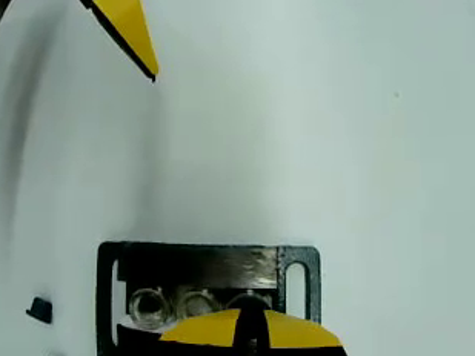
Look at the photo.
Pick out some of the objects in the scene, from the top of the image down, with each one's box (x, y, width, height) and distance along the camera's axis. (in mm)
1. metal ring: [129, 288, 42, 42]; 138 mm
2. metal ring: [175, 288, 46, 31]; 139 mm
3. small black plastic part: [26, 298, 26, 26]; 169 mm

